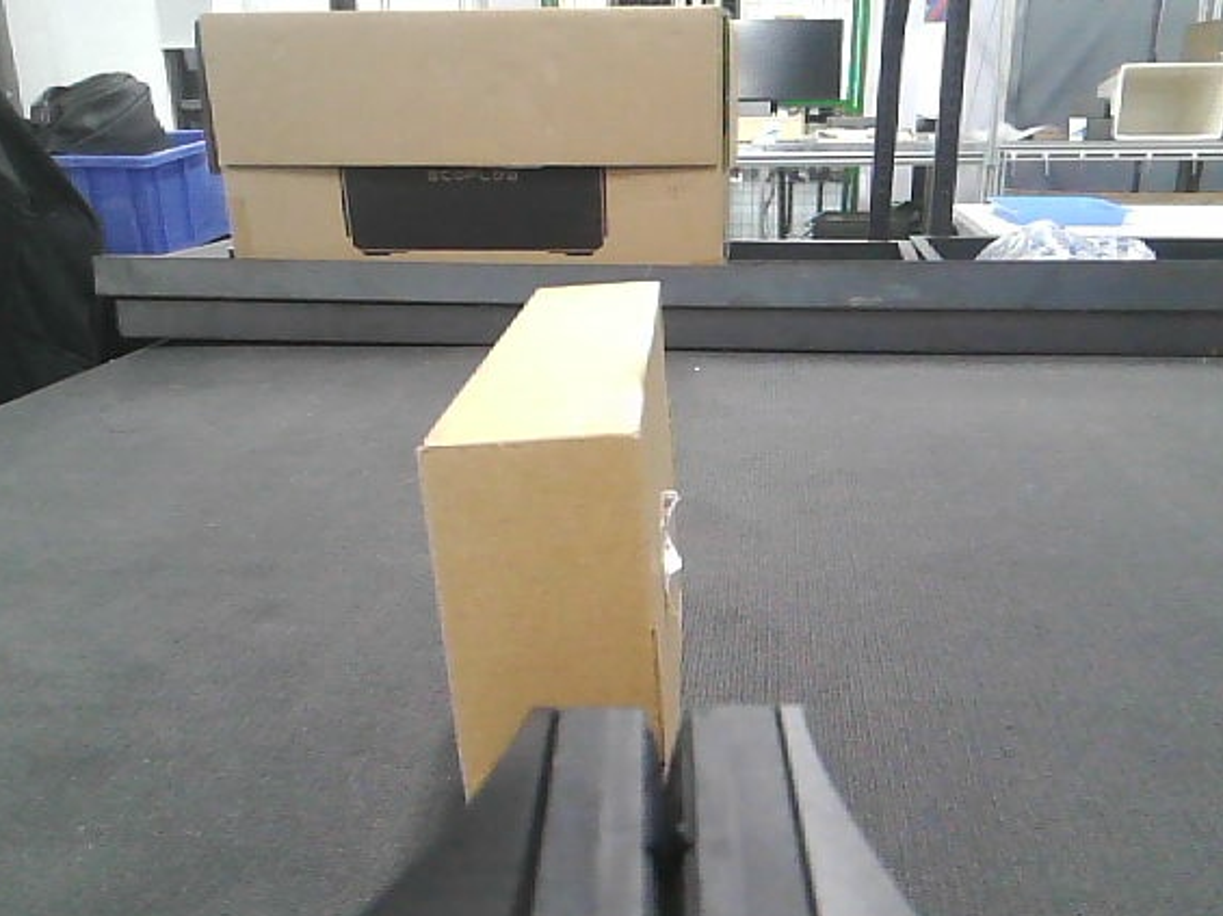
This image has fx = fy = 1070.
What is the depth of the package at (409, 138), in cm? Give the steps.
Physical size ≈ 45.2 cm
Endpoints: (214, 141), (729, 135)
Apparent size = √((729 - 214)² + (141 - 135)²) = 515 px
Distance = focal length · physical size / apparent size = 1070 · 45.2 / 515 = 93.9 cm
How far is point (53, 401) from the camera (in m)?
0.846
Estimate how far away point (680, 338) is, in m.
0.964
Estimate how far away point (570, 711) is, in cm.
11.1
